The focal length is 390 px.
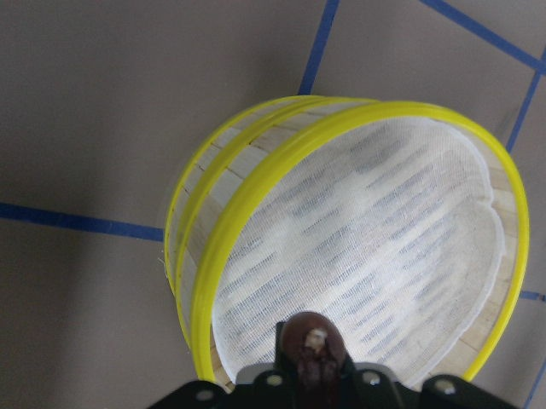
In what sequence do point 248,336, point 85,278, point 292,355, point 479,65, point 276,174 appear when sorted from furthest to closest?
point 479,65 > point 85,278 > point 248,336 > point 276,174 > point 292,355

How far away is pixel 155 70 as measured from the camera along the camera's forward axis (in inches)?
10.29

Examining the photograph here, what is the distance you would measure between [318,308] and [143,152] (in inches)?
6.22

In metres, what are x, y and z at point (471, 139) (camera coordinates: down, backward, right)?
(-0.037, -0.229, 0.113)

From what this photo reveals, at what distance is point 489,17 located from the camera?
0.36 meters

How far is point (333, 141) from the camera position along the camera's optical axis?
215 millimetres

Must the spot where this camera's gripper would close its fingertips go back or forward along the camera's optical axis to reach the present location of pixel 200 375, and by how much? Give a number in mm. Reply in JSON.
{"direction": "forward", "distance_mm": 37}

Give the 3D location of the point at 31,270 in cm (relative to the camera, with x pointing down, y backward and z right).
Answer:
(4.5, -26.3, -16.4)

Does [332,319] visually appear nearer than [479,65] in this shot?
Yes

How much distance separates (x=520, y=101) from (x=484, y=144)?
0.23 m

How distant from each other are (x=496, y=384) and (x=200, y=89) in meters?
0.53

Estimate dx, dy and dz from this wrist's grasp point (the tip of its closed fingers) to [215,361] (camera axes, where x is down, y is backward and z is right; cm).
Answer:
(2.8, -5.4, -4.5)

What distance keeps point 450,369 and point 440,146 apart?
16.2cm

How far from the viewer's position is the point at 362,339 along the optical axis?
10.71 inches

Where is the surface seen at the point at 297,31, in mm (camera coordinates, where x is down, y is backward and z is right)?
(-128, -292, 15)

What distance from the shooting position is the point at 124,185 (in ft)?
0.89

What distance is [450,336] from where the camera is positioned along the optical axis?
0.29 meters

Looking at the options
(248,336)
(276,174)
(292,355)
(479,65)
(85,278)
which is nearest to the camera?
(292,355)

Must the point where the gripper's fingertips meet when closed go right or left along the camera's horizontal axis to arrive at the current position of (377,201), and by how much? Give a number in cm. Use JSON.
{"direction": "right", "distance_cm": 5.2}

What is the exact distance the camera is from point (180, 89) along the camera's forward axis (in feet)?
0.89

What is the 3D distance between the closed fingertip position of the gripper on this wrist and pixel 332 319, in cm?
10.4

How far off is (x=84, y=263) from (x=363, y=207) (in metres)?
0.20

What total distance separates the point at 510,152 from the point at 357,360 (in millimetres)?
372

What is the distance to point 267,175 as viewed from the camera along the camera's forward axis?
180 millimetres

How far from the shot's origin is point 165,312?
30.8 cm

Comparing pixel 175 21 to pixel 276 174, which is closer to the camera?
pixel 276 174

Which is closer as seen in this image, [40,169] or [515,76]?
[40,169]
